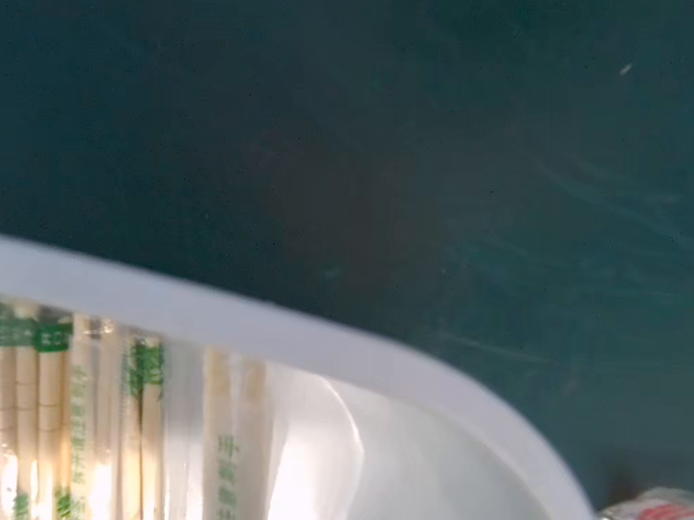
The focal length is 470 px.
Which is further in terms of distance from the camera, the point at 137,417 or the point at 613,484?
the point at 613,484

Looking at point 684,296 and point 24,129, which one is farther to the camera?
point 684,296

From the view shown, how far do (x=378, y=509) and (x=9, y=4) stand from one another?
5.66 inches

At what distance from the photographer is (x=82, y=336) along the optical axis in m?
0.097

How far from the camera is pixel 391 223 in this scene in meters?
0.119

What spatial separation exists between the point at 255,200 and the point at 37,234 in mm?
53

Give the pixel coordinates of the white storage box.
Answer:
[293, 336]

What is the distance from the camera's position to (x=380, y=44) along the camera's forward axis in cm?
11.3

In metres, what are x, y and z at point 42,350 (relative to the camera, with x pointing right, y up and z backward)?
(-0.070, -0.019, -0.094)

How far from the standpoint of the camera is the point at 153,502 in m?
0.105

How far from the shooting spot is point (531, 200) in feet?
0.415

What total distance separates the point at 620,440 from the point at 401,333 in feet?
0.221

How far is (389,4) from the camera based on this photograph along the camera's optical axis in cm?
11.3

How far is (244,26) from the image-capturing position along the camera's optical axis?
10.6 centimetres

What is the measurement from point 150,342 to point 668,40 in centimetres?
13.0

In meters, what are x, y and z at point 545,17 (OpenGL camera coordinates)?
(0.040, 0.048, -0.121)

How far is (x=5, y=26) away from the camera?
3.68 inches

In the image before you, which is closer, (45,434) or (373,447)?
(45,434)
